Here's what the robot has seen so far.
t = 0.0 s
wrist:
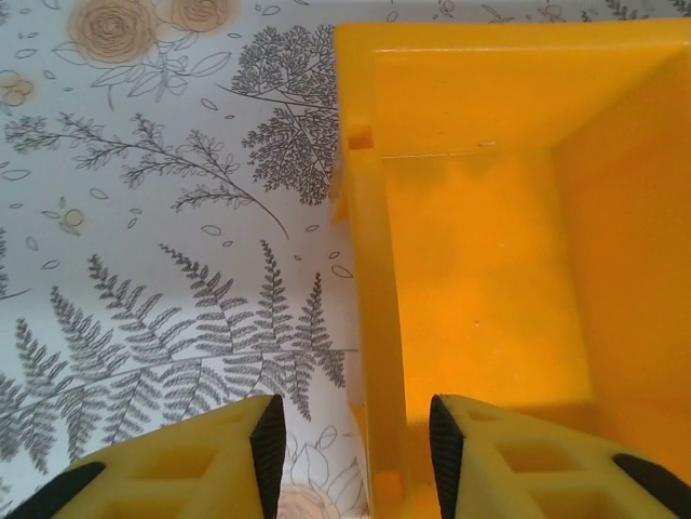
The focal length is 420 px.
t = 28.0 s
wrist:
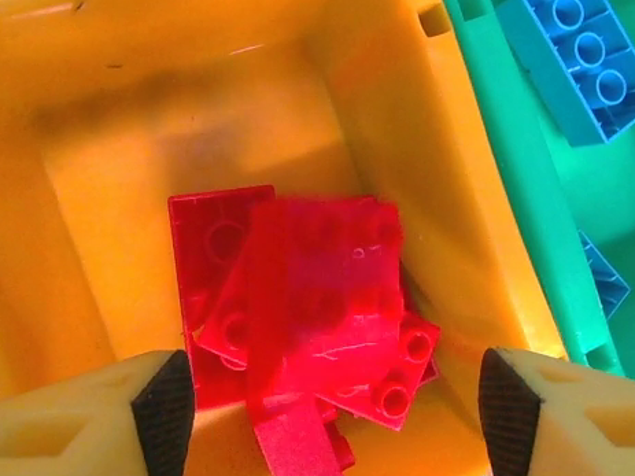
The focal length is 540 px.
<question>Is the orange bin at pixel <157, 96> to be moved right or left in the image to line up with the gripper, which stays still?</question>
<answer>right</answer>
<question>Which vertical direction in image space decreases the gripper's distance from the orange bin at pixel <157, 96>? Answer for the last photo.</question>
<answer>up</answer>
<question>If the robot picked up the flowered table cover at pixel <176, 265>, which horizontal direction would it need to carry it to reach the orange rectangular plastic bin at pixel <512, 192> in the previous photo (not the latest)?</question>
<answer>right</answer>
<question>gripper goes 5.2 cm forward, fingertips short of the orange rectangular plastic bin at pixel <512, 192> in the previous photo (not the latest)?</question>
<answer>yes</answer>
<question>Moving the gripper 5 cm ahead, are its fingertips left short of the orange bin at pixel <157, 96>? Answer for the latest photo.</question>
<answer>yes</answer>
